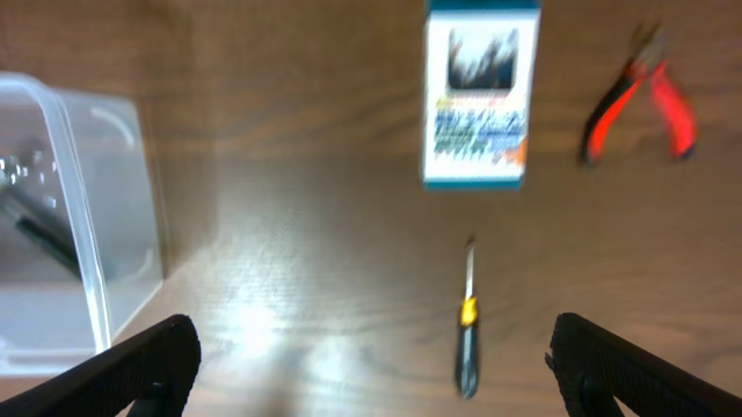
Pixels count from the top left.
Prompt: How far is it, along the gripper's heading, from the fingertips to the container seen at column 67, row 316, in cm? Tell me briefly.
Response: 19.6 cm.

Prompt: distance left right from fingers to the container seen at column 67, row 316, in cm? Reply in plain English.
Response: Roughly 27.7 cm left for the container seen at column 67, row 316.

